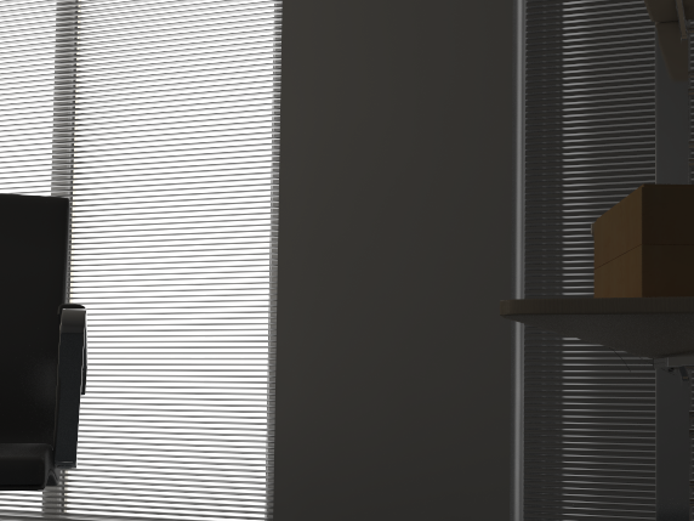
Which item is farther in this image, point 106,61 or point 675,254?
point 106,61

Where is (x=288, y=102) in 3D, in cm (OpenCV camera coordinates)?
(-20, -53, 368)

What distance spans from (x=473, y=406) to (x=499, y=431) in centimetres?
11

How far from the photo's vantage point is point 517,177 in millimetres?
3422

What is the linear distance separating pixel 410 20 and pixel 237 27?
0.67 m

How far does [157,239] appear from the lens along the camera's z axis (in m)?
3.89

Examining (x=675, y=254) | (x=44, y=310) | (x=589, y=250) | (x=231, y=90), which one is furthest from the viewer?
(x=231, y=90)

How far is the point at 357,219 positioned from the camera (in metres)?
3.53

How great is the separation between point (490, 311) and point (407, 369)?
329 mm

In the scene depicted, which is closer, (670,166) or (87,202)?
(670,166)

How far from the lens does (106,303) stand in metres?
3.93

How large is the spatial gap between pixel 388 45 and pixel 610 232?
97.8 inches

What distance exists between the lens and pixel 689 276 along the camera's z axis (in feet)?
3.38

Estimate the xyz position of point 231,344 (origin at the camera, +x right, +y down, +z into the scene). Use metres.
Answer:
(-0.41, 0.30, 3.86)

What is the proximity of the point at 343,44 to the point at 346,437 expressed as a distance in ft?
4.25

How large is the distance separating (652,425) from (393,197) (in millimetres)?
1087

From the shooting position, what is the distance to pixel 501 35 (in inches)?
135

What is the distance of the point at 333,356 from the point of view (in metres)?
3.51

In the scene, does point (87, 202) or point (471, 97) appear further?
point (87, 202)

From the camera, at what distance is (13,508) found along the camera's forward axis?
413 cm

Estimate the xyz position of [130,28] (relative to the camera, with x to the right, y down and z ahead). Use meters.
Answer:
(-0.78, -0.84, 4.04)

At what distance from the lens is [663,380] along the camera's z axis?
2.28 m

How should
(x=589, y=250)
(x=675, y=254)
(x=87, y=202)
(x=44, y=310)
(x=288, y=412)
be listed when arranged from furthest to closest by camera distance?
(x=87, y=202) > (x=288, y=412) > (x=589, y=250) > (x=44, y=310) > (x=675, y=254)
